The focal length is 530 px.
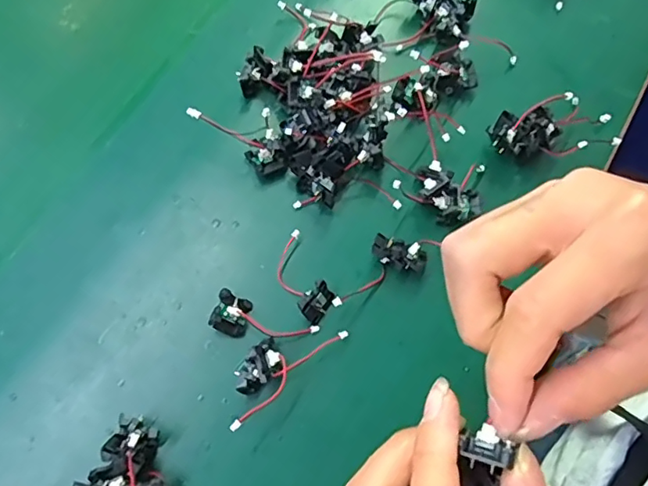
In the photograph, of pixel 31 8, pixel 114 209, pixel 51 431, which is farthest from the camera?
pixel 31 8

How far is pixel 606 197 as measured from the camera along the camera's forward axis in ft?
0.580

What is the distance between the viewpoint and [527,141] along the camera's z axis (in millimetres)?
355

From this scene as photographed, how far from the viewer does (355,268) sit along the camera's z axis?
34.4 cm

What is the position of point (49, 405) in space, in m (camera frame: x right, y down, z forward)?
(-0.155, 0.092, 0.302)

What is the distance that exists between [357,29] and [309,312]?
0.197 meters

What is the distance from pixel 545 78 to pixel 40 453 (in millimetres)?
411

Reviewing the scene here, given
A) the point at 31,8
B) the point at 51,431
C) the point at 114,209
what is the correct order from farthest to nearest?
the point at 31,8
the point at 114,209
the point at 51,431

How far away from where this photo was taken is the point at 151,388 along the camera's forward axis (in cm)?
30.7

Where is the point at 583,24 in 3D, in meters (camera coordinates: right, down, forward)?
(0.201, -0.169, 0.413)

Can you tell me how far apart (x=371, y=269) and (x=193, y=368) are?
0.124 meters

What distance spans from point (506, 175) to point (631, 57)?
14.4 cm

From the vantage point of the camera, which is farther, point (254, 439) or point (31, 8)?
point (31, 8)

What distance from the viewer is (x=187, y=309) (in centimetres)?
32.3

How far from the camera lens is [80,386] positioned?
30.6 centimetres

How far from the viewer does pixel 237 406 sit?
0.308 meters

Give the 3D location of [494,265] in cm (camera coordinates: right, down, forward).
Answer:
(5.7, 0.7, 17.8)

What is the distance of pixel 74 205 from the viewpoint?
345mm

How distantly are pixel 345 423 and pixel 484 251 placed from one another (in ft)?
0.579

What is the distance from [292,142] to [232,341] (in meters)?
0.135

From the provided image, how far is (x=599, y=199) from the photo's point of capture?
178mm

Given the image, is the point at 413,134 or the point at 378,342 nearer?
the point at 378,342
